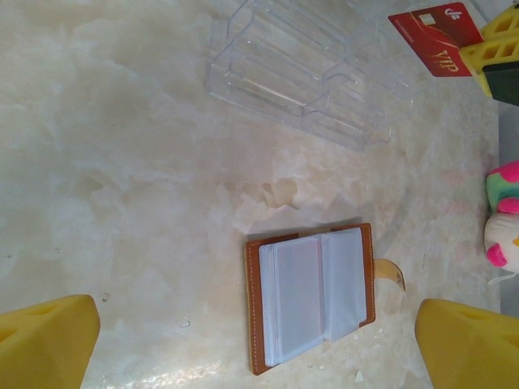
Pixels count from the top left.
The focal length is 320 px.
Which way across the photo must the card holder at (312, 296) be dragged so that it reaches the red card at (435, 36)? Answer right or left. right
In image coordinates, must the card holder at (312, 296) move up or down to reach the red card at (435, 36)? up
